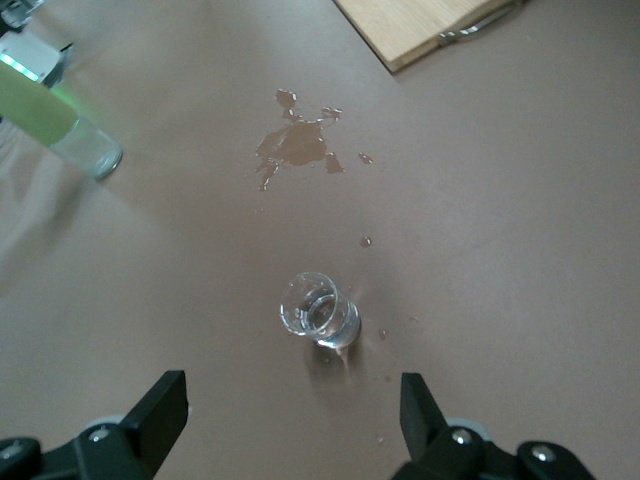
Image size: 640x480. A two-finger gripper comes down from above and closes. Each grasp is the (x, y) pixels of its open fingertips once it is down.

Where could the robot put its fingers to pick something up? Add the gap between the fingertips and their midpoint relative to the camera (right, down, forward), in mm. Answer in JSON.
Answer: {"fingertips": [[295, 348], [347, 277]], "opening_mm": 76, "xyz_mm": [-1, 62, 337]}

